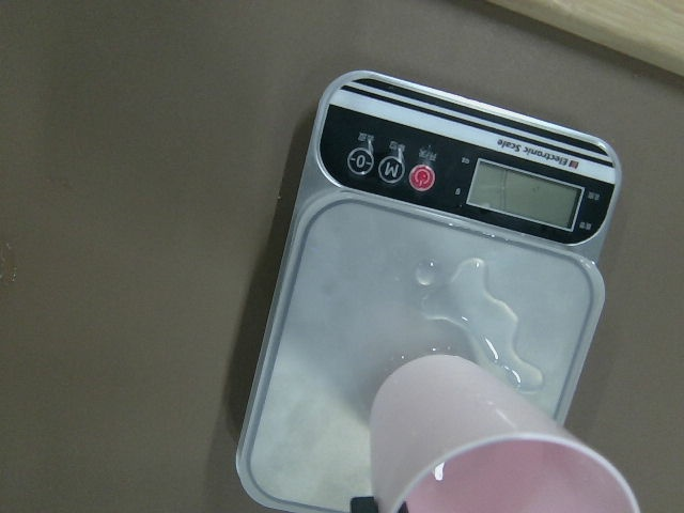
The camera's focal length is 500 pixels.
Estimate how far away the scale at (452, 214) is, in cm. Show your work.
Actual size: about 14.3 cm
Edge pixels: (279, 280), (585, 352)
Size in the image = sqrt((585 - 279)^2 + (352 - 280)^2) = 314 px
Depth = focal length * actual size / size in the image = 500 * 14.3 / 314 = 22.8 cm
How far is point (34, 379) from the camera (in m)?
0.242
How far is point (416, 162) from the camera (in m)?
0.224
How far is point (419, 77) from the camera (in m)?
0.240
